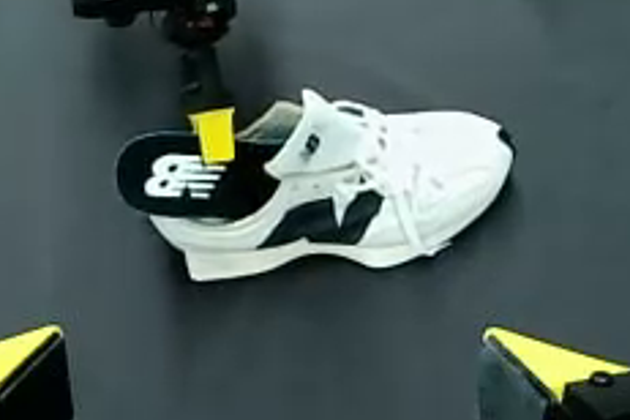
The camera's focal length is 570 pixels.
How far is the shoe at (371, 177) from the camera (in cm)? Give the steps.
Physical size ≈ 29.4 cm
Endpoints: (125, 195), (509, 168)
Size in the image = sqrt((509 - 125)^2 + (195 - 168)^2) = 385 px
Distance from the camera = focal length * physical size / size in the image = 570 * 29.4 / 385 = 43.5 cm
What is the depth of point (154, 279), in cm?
48.5
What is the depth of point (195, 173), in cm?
42.1
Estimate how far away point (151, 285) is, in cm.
48.4
